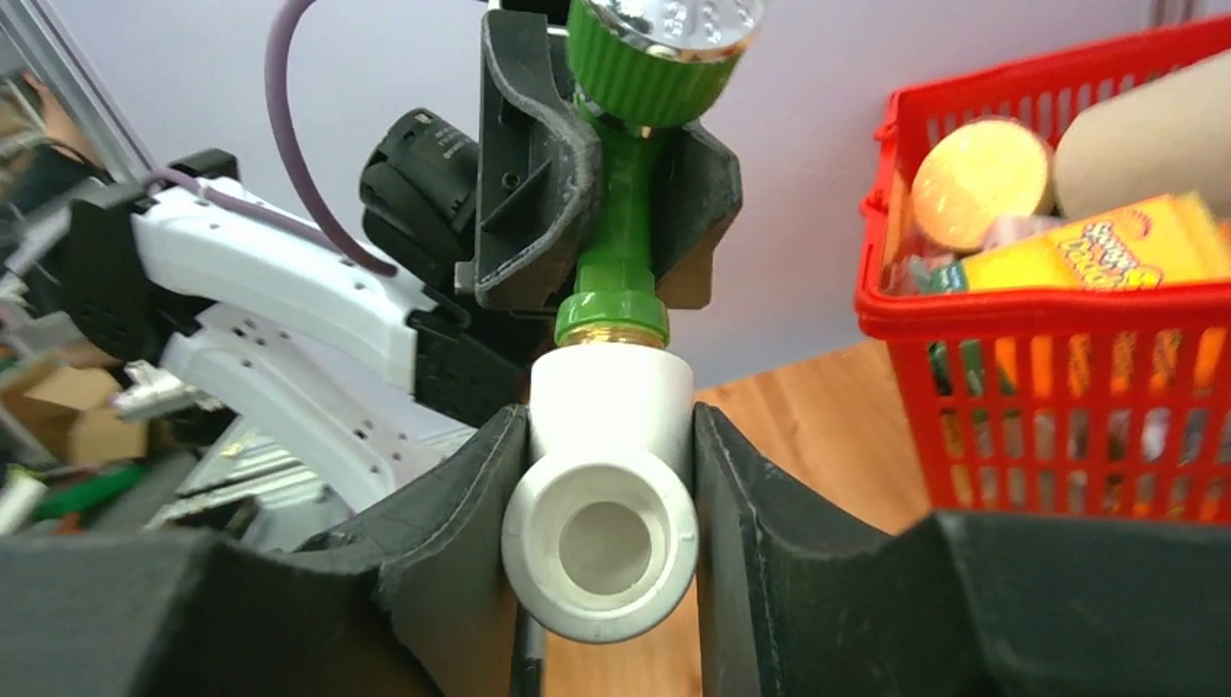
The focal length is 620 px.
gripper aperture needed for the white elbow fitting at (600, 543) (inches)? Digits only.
1.2
